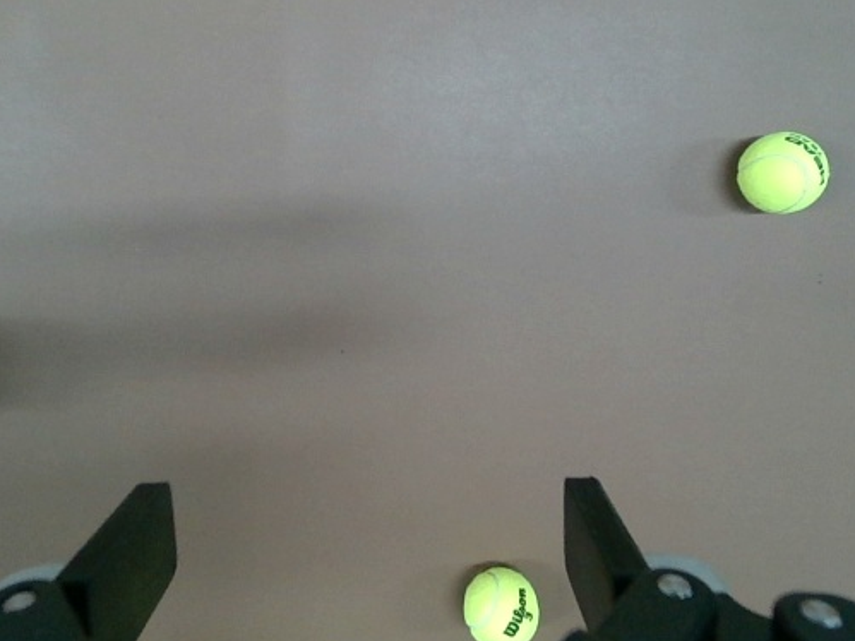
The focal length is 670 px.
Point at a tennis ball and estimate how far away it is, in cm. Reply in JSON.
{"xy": [499, 604], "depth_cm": 57.4}
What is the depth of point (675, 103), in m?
0.557
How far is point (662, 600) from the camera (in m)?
0.101
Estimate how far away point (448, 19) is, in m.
0.545
